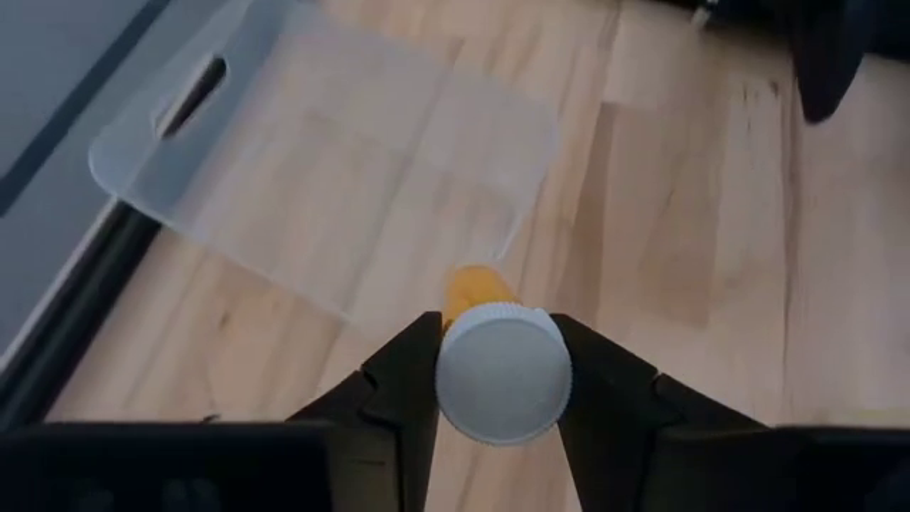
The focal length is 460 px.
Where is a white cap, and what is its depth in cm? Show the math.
Pixel: (504, 364)
Edges: (503, 303), (503, 444)
Size in pixels = 444 - 303 = 141 px
True size ~ 2.5 cm
Distance = focal length * true size / size in pixels = 460 * 2.5 / 141 = 8.2 cm
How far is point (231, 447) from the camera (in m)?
0.035
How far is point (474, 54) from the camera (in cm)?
34.6
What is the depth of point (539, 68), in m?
0.346
